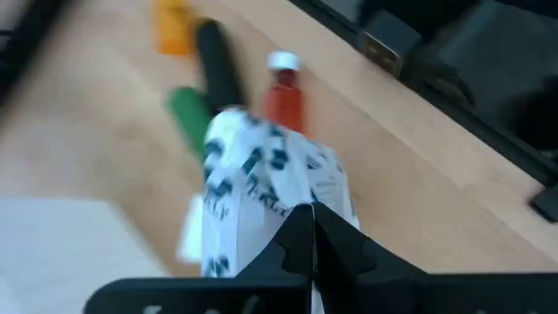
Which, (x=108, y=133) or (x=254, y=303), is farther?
(x=108, y=133)

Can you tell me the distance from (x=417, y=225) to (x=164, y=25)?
35.5 cm

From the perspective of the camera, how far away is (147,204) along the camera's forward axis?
372 millimetres

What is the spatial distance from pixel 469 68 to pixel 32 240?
1.448 ft

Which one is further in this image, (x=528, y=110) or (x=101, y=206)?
(x=101, y=206)

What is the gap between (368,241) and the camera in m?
0.073

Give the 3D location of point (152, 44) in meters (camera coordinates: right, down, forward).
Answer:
(-0.171, -0.152, 0.391)

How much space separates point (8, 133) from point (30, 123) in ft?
0.168

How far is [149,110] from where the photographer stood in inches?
15.09

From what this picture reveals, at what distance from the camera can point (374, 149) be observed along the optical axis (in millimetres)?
285

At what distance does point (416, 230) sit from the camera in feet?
0.873

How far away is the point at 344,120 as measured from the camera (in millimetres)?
297

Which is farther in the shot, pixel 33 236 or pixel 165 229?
pixel 165 229

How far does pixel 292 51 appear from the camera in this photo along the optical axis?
1.059 ft

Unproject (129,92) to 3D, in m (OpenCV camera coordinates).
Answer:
(-0.204, -0.088, 0.397)

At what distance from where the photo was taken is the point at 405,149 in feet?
0.903

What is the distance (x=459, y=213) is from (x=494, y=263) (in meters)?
0.048

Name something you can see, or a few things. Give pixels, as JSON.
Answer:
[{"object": "white printed flat packet", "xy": [259, 167]}]
